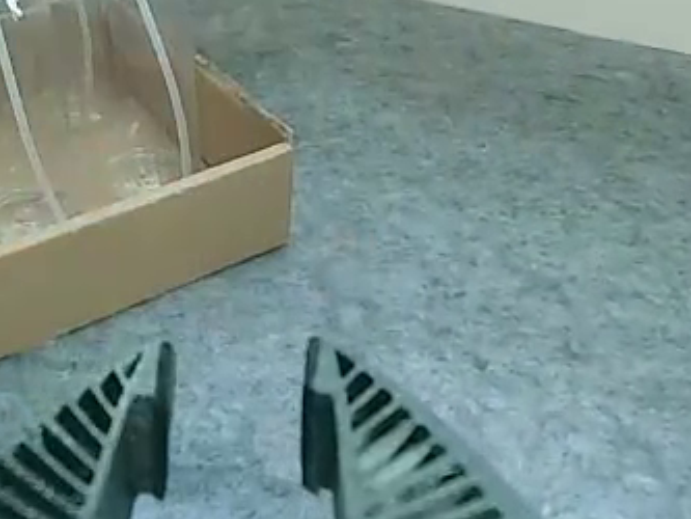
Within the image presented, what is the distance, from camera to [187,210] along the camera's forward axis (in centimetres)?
28.2

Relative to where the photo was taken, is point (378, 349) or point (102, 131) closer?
point (378, 349)

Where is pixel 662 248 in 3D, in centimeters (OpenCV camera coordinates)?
(10.6, -0.4, 33.1)

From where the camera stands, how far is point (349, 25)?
17.72 inches

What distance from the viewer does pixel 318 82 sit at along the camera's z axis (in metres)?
0.408

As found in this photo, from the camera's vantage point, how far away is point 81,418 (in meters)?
0.113

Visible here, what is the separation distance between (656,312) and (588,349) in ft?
0.098

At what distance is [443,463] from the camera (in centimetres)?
10.4

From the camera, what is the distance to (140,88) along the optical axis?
316mm

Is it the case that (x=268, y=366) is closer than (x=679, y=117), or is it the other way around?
(x=268, y=366)

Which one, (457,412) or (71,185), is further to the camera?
(71,185)

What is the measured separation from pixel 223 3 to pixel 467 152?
0.170 meters

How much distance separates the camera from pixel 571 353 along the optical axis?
0.291 meters

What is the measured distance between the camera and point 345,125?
0.382m

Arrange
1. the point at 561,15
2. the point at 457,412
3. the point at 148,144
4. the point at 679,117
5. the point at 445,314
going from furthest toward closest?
the point at 561,15, the point at 679,117, the point at 148,144, the point at 445,314, the point at 457,412

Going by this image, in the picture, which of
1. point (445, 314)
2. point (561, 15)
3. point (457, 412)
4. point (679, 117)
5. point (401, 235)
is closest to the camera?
point (457, 412)

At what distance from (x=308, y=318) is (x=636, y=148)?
0.160 m

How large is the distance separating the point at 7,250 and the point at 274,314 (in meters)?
0.086

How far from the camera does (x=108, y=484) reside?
0.347 ft

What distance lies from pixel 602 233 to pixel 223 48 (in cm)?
19.4

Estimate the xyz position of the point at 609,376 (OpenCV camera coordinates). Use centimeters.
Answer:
(7.6, 3.3, 28.5)

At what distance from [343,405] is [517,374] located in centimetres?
17.7

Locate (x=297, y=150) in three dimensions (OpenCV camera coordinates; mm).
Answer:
(-19, -43, 367)
